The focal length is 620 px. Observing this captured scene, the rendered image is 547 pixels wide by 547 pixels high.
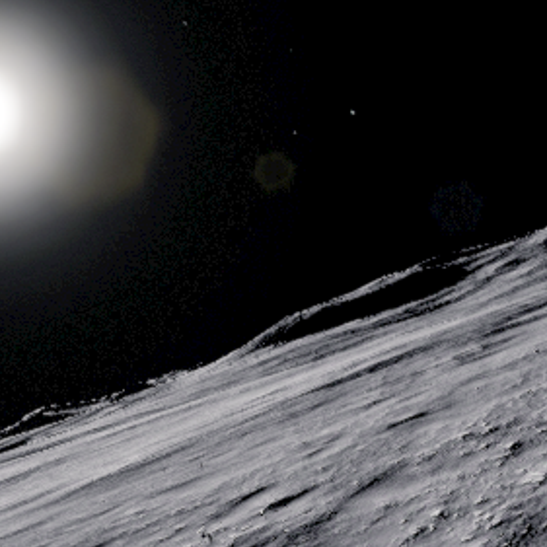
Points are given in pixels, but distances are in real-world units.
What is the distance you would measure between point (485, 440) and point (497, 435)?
0.48ft

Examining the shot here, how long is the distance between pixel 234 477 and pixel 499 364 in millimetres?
4609

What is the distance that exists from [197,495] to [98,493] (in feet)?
18.4

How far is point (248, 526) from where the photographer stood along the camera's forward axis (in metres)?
6.83

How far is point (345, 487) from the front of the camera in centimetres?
676

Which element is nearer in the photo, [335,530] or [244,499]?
[335,530]

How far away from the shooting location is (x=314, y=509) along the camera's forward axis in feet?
21.2

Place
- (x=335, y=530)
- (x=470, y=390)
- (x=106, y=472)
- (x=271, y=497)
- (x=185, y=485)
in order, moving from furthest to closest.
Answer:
(x=106, y=472) > (x=185, y=485) > (x=470, y=390) > (x=271, y=497) > (x=335, y=530)

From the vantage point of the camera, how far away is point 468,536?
435 cm

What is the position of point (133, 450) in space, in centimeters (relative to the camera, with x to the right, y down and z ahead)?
(-441, 569, 2247)

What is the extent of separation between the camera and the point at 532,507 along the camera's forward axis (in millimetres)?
4360

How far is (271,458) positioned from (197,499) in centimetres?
134

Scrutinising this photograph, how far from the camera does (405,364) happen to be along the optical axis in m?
16.5

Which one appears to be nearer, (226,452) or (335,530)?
(335,530)

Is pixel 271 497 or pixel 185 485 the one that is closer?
pixel 271 497

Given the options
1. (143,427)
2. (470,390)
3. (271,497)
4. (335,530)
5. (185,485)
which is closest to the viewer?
(335,530)

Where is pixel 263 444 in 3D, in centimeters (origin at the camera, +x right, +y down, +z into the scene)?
(-7, 300, 1186)

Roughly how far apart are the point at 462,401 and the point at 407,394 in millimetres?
2631

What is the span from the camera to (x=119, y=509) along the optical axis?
11.0m

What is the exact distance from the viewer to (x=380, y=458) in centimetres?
736

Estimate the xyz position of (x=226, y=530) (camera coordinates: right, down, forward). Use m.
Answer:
(-0.41, 2.61, 7.02)

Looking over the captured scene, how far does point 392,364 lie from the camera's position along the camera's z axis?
18046 mm

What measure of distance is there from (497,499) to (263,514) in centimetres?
297
